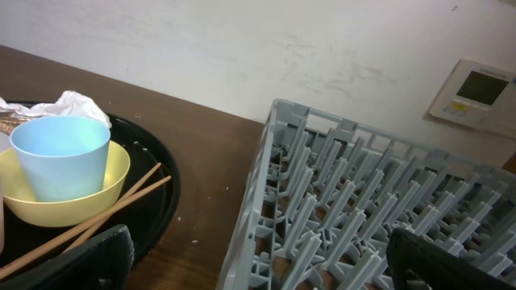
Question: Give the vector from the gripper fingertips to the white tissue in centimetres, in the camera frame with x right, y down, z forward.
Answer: (-26.8, -9.4, 28.9)

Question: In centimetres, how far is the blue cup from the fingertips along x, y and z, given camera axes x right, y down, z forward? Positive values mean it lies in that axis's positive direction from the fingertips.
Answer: (-20.3, -3.5, 17.4)

